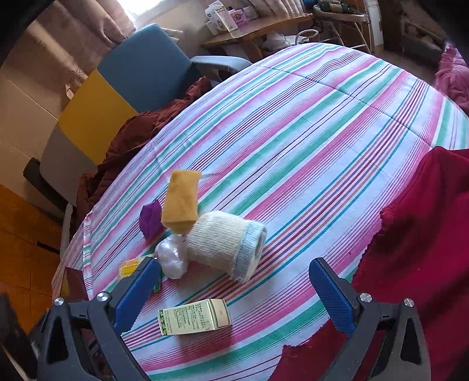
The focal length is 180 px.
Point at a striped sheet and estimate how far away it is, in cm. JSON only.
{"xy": [308, 140], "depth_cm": 20.5}
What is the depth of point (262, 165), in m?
0.22
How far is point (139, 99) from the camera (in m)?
0.69
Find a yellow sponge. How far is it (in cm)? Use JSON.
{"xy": [179, 216], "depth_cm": 17.2}
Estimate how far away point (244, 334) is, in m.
0.14
